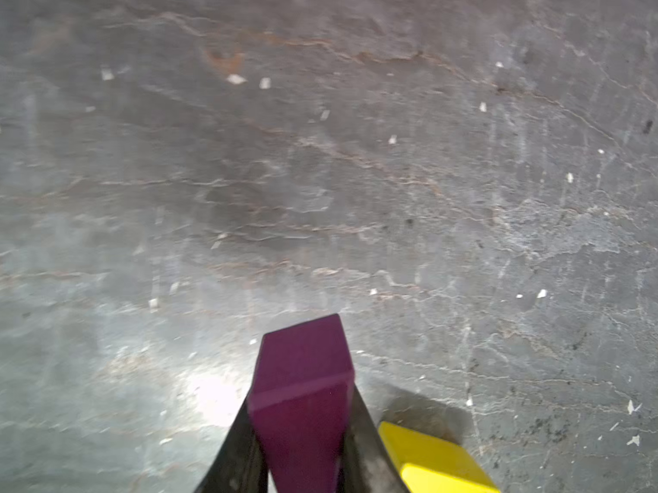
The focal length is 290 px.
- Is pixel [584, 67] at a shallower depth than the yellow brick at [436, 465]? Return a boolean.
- False
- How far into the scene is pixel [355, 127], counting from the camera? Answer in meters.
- I'd say 0.153 m.
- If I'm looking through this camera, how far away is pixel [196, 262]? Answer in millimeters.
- Depth: 140 mm.
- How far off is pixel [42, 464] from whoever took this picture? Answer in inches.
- Pixel [42, 464] sits about 5.2 in away.
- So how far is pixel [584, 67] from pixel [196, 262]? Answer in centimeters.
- ~24.9 cm
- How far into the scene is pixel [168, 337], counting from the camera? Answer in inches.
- 5.5 in, roughly.
